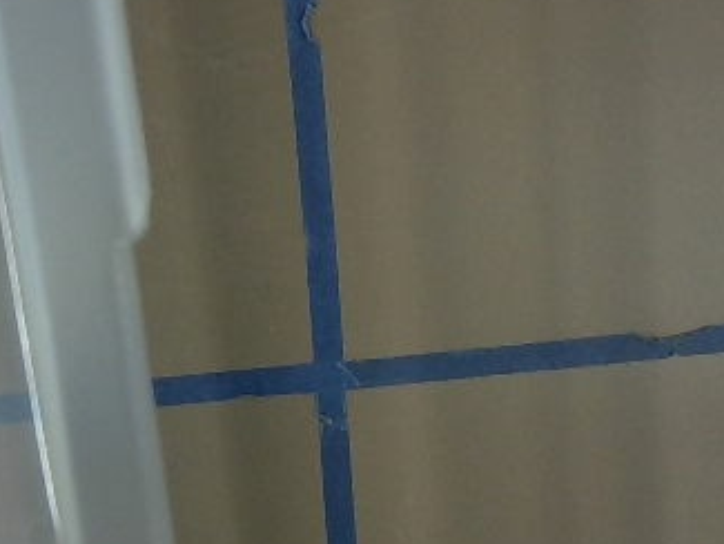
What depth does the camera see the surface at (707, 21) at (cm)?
32.7cm
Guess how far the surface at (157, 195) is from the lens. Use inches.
12.6in
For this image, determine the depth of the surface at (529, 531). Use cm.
36.8cm
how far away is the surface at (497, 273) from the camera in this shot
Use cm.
34.1cm
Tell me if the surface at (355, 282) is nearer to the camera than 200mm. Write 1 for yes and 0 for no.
0
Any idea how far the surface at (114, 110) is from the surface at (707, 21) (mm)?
186mm
